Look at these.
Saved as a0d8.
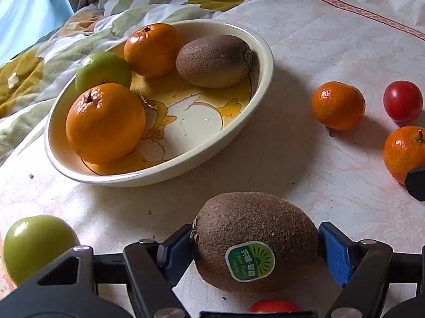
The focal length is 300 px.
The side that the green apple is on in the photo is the left.
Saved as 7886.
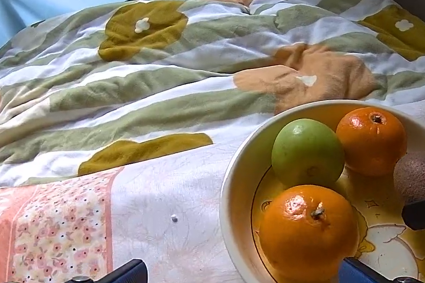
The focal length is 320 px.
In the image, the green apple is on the right.
